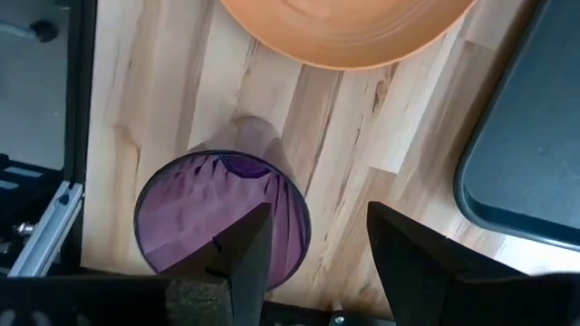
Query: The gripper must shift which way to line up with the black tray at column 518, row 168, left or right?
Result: right
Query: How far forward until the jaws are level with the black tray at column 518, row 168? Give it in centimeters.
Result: 20.8
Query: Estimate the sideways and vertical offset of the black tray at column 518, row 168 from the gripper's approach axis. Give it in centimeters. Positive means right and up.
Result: (23.9, -6.4)
